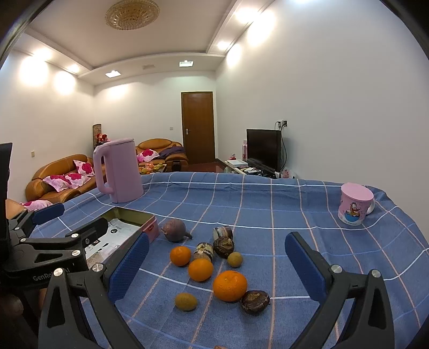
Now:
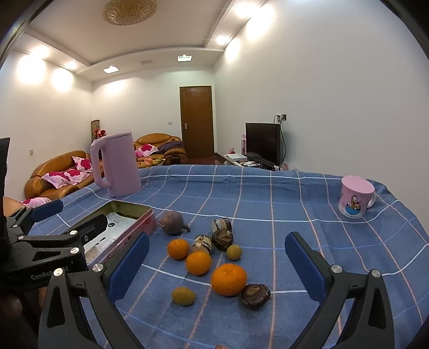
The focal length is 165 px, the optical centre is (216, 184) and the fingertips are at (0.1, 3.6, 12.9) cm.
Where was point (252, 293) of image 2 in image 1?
[252, 299]
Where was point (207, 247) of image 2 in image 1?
[209, 254]
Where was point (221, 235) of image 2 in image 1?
[222, 243]
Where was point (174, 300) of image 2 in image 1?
[177, 305]
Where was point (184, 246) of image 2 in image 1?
[186, 253]
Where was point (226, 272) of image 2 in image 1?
[227, 278]
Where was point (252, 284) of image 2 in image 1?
[253, 290]
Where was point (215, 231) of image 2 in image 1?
[217, 239]
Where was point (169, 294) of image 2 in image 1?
[172, 299]
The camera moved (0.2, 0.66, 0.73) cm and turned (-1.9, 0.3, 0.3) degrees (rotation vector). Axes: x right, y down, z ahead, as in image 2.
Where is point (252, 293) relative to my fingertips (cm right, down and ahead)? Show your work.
Match in image 1: (252, 299)
Lens distortion: too large to triangulate
Estimated depth ≈ 16.4 cm
Right of the camera ≈ 4.4 cm
Down from the camera ≈ 13.1 cm
From the fingertips = (right, down, depth) − fingertips = (4.4, 13.1, 16.4) − (0.1, 3.6, 12.9) = (4.3, 9.5, 3.5) cm
Between the fingers? no
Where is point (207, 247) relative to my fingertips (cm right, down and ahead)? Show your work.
Match in image 1: (209, 254)
Lens distortion: small
Corrected for the turn = (209, 254) rotated by (1.9, -0.3, -0.3) degrees = (209, 248)
Parallax in x = 209 − 207 = 2 px, too small to triangulate
Estimated depth ≈ 24.9 cm
Right of the camera ≈ -1.3 cm
Down from the camera ≈ 9.9 cm
From the fingertips = (right, down, depth) − fingertips = (-1.3, 9.9, 24.9) − (0.1, 3.6, 12.9) = (-1.4, 6.3, 12.0) cm
Between the fingers? no
